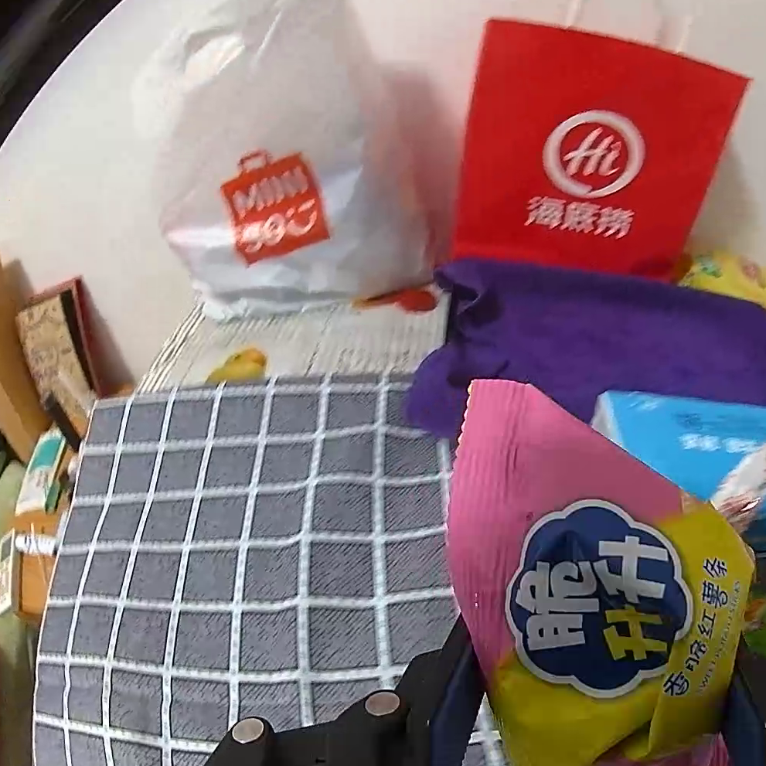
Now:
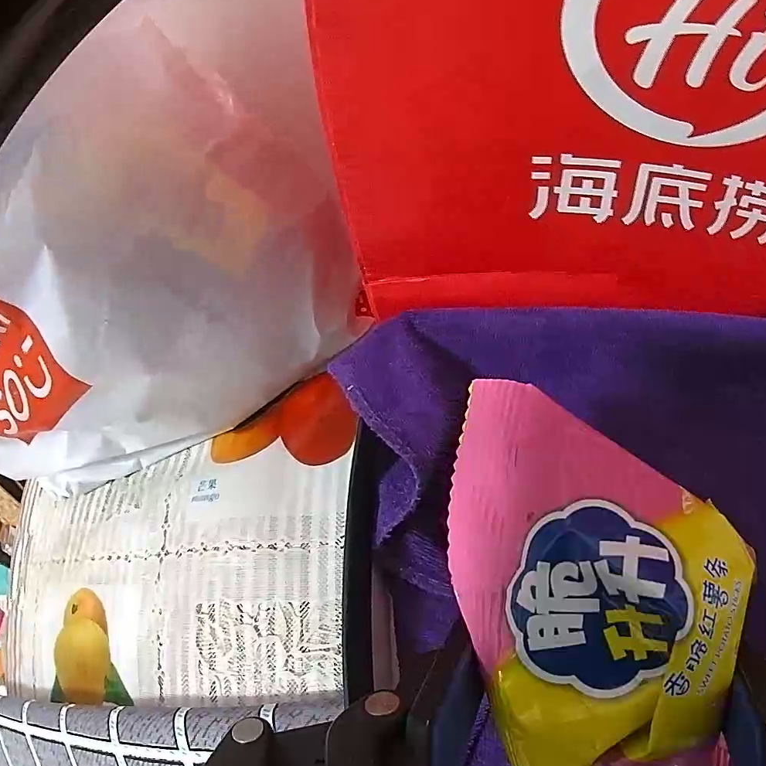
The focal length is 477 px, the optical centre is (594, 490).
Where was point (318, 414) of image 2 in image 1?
[415, 298]
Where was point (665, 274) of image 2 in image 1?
[579, 251]
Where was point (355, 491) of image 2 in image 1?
[450, 298]
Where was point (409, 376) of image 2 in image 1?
[472, 273]
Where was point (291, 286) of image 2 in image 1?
[418, 237]
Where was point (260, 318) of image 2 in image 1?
[404, 245]
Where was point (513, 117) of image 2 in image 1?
[526, 182]
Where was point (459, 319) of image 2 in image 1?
[492, 262]
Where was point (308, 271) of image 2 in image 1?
[425, 235]
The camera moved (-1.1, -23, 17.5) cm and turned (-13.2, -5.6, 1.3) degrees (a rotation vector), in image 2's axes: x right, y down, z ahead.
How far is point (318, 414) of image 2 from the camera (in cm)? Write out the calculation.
Same point in image 1: (415, 298)
Lens distortion: too large to triangulate
Estimated depth ≈ 18.6 cm
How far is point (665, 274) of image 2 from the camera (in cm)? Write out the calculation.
Same point in image 1: (579, 251)
Lens distortion: too large to triangulate
Estimated depth ≈ 17.6 cm
